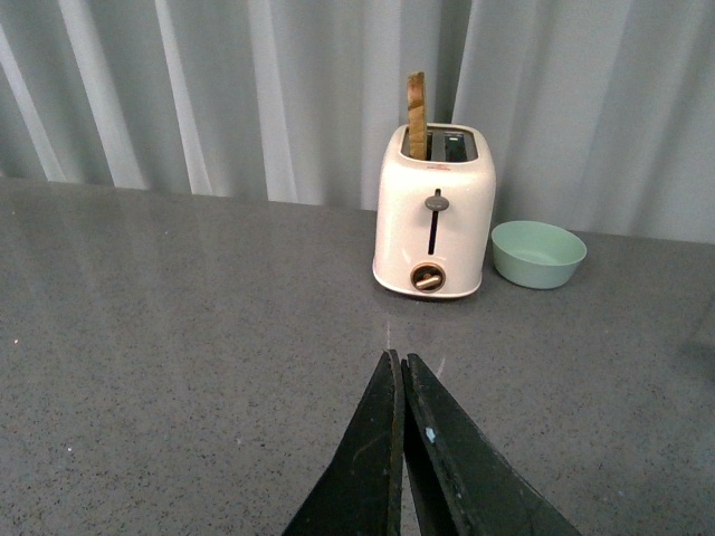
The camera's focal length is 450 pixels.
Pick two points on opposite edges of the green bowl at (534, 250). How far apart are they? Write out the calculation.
True span: about 11.4 cm
Edges: (494, 255), (584, 255)
Apparent span = 584 - 494 = 90 px
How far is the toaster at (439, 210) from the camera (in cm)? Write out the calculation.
True span: about 12.4 cm
Edges: (377, 205), (491, 216)
Apparent span = sqrt((491 - 377)^2 + (216 - 205)^2) = 115 px
Distance from the camera = focal length * true span / apparent span = 450 * 12.4 / 115 = 48.5 cm
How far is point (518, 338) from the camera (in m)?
0.49
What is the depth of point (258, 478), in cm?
33.9
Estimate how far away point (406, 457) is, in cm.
8.7
